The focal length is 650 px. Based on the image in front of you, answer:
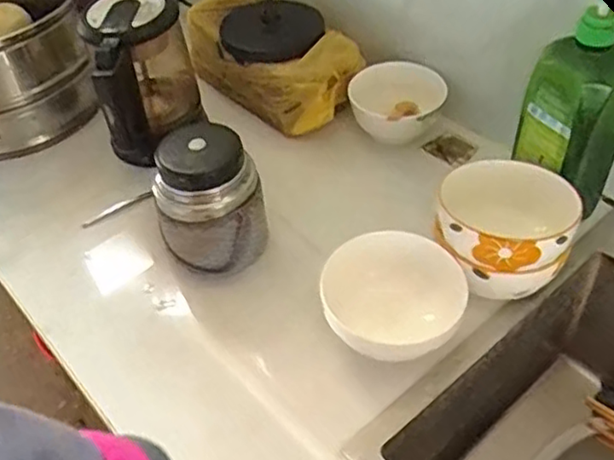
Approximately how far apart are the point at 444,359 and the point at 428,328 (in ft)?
0.123

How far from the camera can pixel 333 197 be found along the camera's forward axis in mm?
856

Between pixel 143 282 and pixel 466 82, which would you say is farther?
pixel 466 82

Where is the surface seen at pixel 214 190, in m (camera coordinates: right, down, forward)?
(-0.094, -0.040, 0.664)

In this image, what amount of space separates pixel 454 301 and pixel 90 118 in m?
0.575

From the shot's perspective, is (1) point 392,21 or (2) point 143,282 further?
(1) point 392,21

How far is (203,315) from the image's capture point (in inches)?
27.56

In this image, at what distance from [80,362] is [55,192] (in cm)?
27.2

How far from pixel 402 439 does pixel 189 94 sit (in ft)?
1.728

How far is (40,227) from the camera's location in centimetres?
80.6

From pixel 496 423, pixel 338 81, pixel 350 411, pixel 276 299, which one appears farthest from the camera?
pixel 338 81

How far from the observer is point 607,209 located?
763 mm

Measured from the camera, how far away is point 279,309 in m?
0.692

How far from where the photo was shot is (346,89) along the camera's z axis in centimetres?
87.7

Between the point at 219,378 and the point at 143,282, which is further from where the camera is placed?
the point at 143,282

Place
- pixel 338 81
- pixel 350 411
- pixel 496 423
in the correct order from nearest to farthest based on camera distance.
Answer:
1. pixel 350 411
2. pixel 496 423
3. pixel 338 81

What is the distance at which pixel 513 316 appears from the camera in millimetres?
677

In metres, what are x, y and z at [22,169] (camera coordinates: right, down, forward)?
(-0.385, -0.081, 0.875)

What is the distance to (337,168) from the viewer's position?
2.886ft

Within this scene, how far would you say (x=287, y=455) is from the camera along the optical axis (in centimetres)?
59.9

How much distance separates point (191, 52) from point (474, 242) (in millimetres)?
506

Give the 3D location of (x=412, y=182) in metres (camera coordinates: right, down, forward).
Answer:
(0.135, -0.061, 0.847)

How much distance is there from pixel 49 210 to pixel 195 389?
33.5 cm
